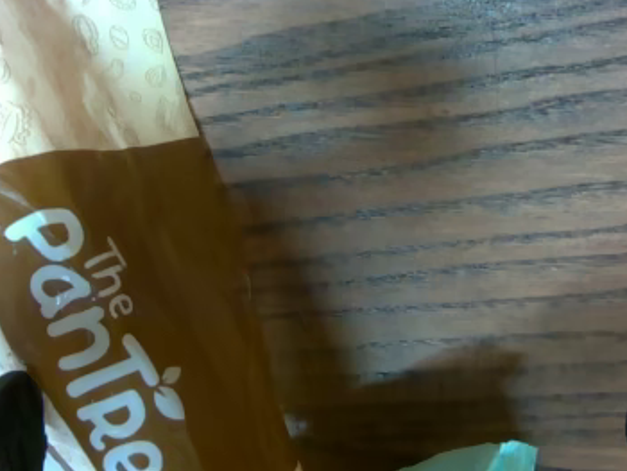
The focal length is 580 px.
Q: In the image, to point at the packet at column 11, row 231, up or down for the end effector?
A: Up.
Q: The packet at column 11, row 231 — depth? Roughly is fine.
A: 90 millimeters.
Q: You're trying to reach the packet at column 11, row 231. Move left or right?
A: Left.
